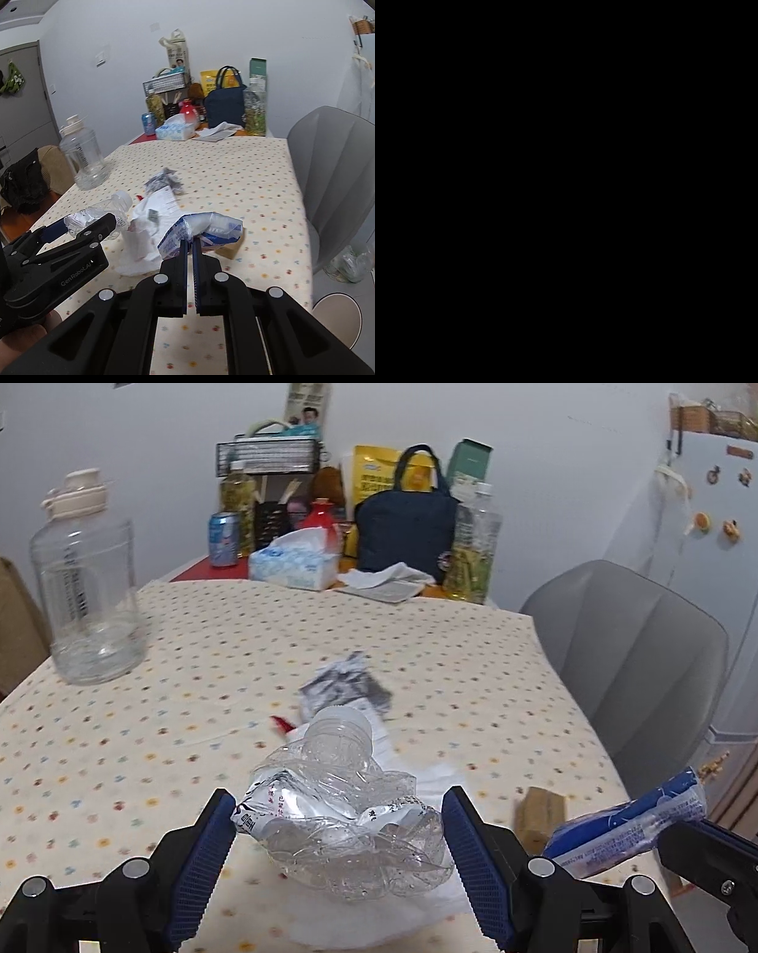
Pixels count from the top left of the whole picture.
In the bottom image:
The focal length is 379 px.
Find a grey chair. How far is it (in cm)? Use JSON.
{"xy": [637, 654], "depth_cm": 54.8}
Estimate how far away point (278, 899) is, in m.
0.20
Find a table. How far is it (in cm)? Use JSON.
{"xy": [91, 746], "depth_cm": 27.7}
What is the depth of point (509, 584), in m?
1.05
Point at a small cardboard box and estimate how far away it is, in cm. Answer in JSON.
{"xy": [539, 820], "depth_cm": 22.1}
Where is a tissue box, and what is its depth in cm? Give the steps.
Position in the image: (294, 564)
Endpoints: (248, 558), (338, 558)
Size in pixels = 338 - 248 = 90 px
Actual size: about 15.5 cm
Distance = focal length * actual size / size in pixels = 379 * 15.5 / 90 = 65.3 cm
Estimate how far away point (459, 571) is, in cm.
65.3
